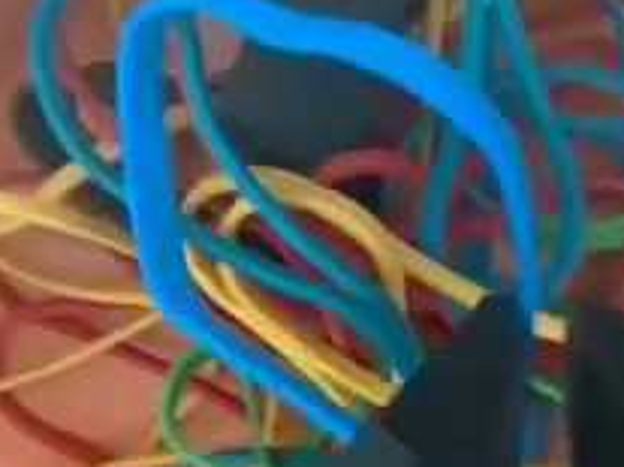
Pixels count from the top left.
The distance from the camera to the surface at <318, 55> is 14 cm.
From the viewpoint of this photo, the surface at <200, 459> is 17 cm away.
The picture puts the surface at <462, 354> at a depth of 8 cm.
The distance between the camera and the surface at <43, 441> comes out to 19 cm.
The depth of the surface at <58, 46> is 15 cm.
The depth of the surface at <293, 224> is 13 cm.
